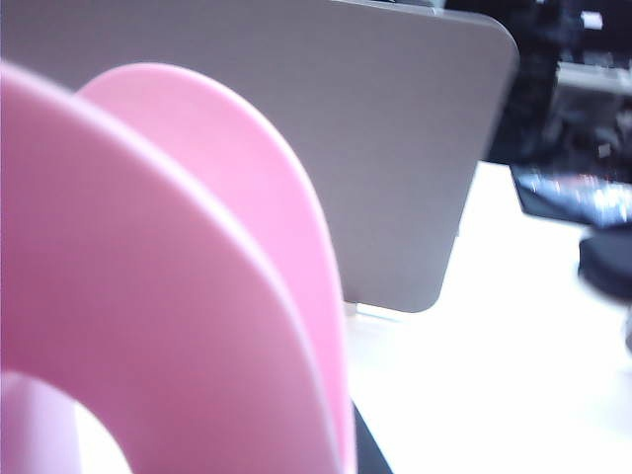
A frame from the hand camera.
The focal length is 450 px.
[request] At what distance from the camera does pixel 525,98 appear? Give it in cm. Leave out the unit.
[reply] 245.9
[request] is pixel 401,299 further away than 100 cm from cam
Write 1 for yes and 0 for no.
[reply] 0
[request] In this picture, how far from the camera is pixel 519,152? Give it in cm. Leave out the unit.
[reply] 257.1
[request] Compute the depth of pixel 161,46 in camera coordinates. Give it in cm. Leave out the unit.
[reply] 43.6
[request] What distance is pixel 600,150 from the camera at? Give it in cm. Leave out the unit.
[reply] 314.8
